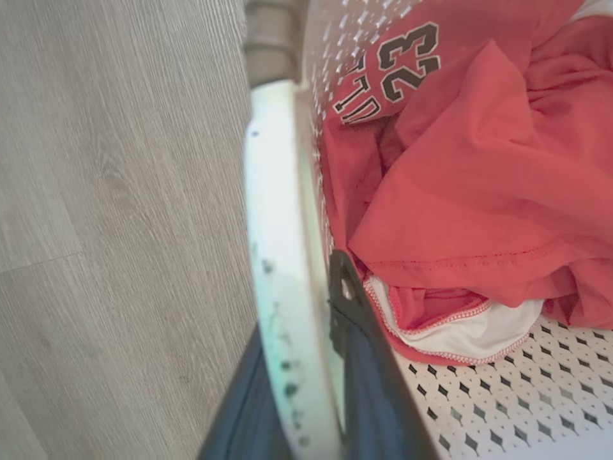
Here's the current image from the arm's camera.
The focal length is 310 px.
[request] In this picture, how far from the camera is point 40,209? In centimeters, please.
[reply] About 40.1 centimetres
[request] Which is the more distant of point 139,128 and point 362,61?
[reply] Point 139,128
[request] Is it the case that point 574,118 lies farther from the camera than point 151,348?
[reply] No
[request] How far apart are point 78,86 and point 151,348 in real space, point to point? In centimeters, please.
[reply] About 34.5 centimetres
[request] Is point 78,86 more distant from the camera than 20 centimetres?
[reply] Yes
[request] depth from camera for point 96,262
In centimeters, please.
[reply] About 41.7 centimetres
